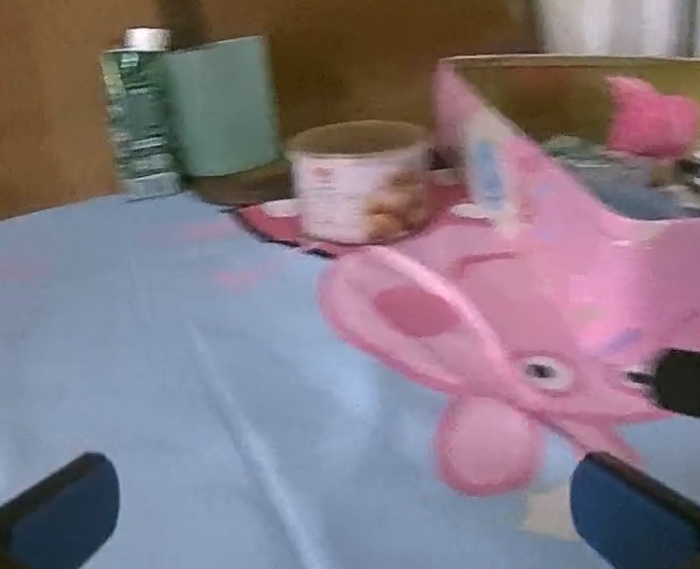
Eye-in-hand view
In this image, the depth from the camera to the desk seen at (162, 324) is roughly 14 inches.
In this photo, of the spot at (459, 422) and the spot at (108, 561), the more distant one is the spot at (459, 422).
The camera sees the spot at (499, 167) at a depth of 16 inches.
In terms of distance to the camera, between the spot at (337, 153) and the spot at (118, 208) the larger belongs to the spot at (118, 208).
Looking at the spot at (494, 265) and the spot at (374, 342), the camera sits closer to the spot at (374, 342).
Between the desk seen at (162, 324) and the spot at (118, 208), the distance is 8 inches.
